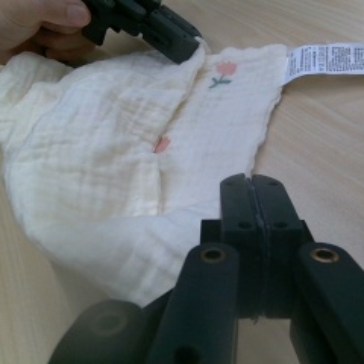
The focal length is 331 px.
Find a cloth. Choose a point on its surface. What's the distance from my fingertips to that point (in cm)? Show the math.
Where the fingertips would meet: pixel (245, 200), depth ≈ 11.2 cm
Cloth: pixel (103, 160), depth ≈ 17.3 cm
Forward = object depth − fingertip depth = 17.3 − 11.2 = 6.1 cm
Right of the fingertips ≈ -7.0 cm
Down from the fingertips ≈ -1.8 cm
Distance = √(forward² + right² + down²) = √(6.1² + (-7.0)² + (-1.8)²) = 9.5 cm
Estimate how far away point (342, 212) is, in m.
0.15
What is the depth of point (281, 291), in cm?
7.8
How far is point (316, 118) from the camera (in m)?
0.19
